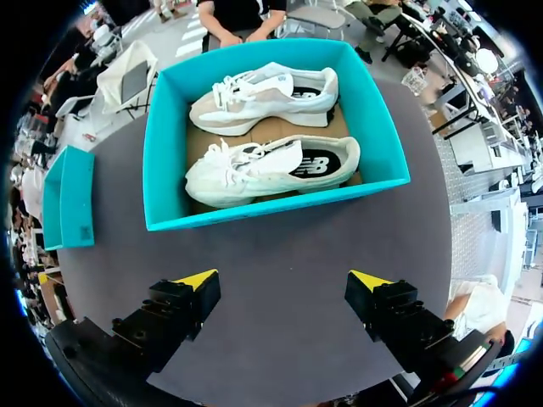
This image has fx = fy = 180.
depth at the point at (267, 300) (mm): 326
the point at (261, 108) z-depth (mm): 265
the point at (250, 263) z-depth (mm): 329
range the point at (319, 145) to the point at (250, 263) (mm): 246
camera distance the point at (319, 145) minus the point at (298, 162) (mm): 48
